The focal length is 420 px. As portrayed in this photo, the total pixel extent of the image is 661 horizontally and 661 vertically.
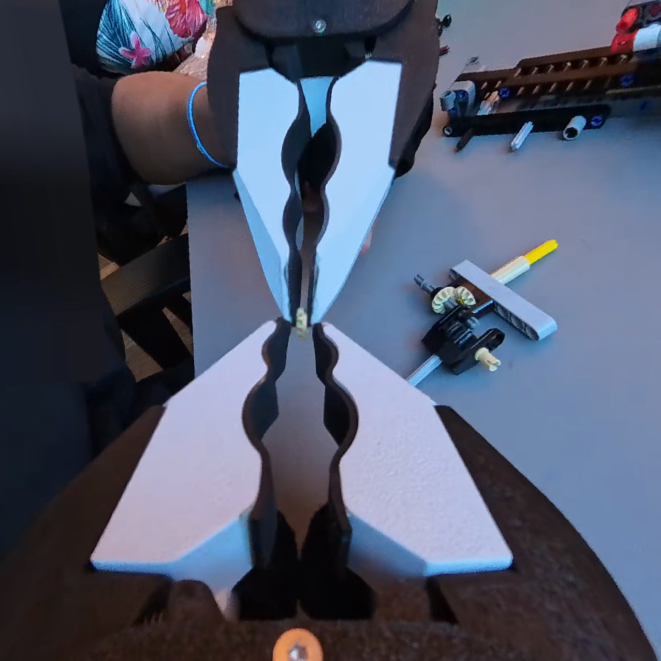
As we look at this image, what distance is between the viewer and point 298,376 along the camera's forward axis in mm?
212

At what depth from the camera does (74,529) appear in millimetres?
63

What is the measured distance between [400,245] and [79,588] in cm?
21.4

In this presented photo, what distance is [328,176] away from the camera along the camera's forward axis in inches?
6.44

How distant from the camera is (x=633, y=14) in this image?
0.191m

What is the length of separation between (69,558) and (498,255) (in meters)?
0.200

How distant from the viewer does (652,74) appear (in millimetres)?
207

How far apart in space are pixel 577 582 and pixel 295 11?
204 millimetres

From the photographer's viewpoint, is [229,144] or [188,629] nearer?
[188,629]

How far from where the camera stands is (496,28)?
336mm

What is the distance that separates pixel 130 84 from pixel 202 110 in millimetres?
93

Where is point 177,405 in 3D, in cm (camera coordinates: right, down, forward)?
(-3.5, 1.8, 9.3)

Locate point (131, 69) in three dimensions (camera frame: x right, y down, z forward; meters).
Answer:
(-0.416, -0.533, 0.897)

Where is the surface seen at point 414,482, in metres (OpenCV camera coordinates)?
(0.015, 0.029, 0.076)

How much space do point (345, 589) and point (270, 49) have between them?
214mm

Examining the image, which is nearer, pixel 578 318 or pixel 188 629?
pixel 188 629

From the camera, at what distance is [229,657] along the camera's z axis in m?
0.045

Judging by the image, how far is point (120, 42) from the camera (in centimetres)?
86.6

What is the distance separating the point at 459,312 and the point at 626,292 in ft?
0.195

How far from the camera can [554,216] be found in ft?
0.673
